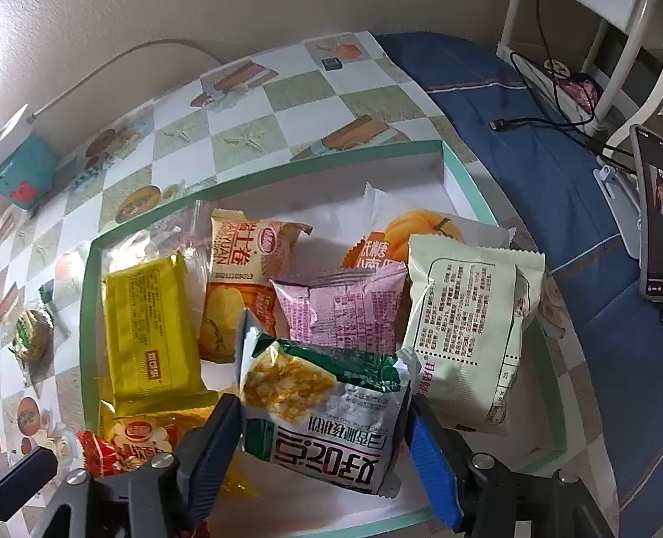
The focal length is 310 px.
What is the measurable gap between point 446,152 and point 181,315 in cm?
20.6

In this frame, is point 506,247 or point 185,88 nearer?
point 506,247

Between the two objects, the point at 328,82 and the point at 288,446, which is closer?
the point at 288,446

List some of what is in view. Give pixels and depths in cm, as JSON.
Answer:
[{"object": "pale pink crinkled packet", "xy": [343, 309], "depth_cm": 13.0}, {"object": "green-white packet", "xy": [323, 406], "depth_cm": 9.8}]

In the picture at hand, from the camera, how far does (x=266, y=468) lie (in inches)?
5.95

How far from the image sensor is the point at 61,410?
16.9 cm

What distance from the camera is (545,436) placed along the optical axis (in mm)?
139

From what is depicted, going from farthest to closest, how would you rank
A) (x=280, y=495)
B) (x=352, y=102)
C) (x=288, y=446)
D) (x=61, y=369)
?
(x=352, y=102) → (x=61, y=369) → (x=280, y=495) → (x=288, y=446)

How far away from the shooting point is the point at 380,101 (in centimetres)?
27.2

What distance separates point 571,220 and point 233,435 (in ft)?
0.955

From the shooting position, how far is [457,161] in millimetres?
203

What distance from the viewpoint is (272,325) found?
0.155 metres

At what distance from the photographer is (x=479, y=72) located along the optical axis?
12.09 inches

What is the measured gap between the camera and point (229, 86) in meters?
0.304

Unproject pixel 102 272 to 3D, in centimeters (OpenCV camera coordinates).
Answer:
(-17.2, -0.4, 19.2)

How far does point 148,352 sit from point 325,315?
9.0 centimetres

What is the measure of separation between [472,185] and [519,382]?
133 millimetres

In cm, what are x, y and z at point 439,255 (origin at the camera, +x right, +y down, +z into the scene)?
(4.7, -0.7, 13.2)
